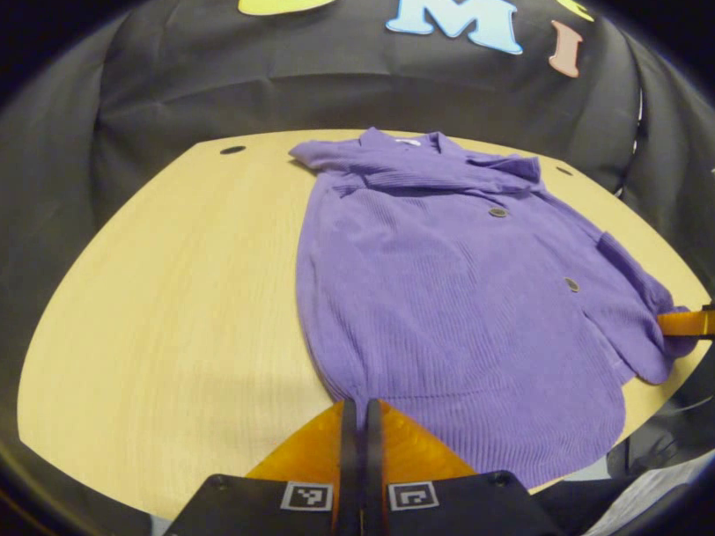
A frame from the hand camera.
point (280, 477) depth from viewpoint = 6.8 cm
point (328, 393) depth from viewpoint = 15.2 cm
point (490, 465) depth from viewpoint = 10.5 cm
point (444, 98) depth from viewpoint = 61.6 cm
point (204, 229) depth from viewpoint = 29.1 cm
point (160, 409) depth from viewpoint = 13.1 cm
